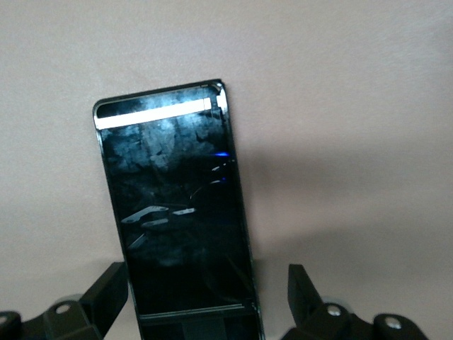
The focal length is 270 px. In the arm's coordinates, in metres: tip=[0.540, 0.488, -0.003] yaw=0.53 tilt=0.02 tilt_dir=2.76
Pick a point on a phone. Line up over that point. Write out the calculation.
Phone: at (165, 138)
Spot straight below the gripper: (210, 270)
Offset right in the picture ≈ -0.021 m
Offset up in the picture ≈ 0.079 m
Picture right, in the arm's axes = (cos(yaw), sin(yaw)) = (cos(0.53), sin(0.53)) = (0.863, 0.506)
Picture up, in the arm's axes = (-sin(yaw), cos(yaw)) = (-0.506, 0.863)
Move = offset right × picture right + offset up × picture up = -0.021 × (0.863, 0.506) + 0.079 × (-0.506, 0.863) = (-0.058, 0.058) m
New position = tip + move = (0.540, 0.488) + (-0.058, 0.058) = (0.482, 0.546) m
Length of the move = √((-0.058)² + 0.058²) = 0.082 m
Lined up before the move (within 0.02 m)? 0.082 ≥ 0.02, so no
